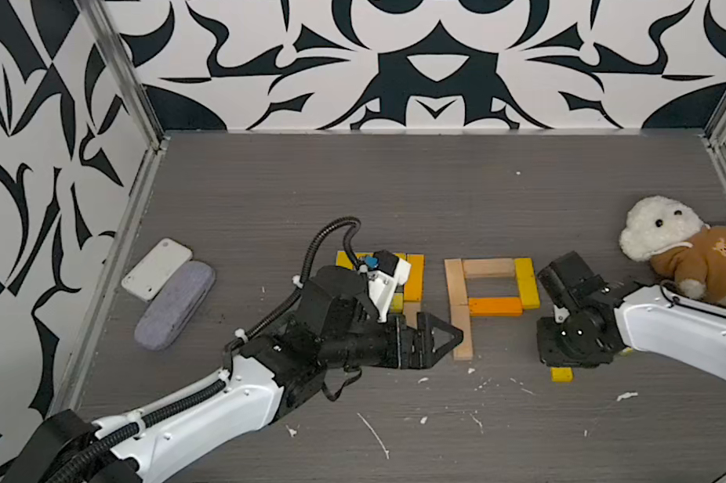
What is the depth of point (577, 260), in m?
0.770
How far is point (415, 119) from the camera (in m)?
1.253
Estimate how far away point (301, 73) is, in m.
1.162
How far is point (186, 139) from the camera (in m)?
1.243
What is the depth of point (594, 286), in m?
0.752
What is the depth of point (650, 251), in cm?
99.3
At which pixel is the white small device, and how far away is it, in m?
(149, 278), 0.986 m
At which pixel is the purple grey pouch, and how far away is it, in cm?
(165, 317), 93.4 cm
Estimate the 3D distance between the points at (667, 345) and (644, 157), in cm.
72.4
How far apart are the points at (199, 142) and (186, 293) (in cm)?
40.8
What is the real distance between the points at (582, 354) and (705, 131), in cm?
72.4
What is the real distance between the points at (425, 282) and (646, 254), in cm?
37.5
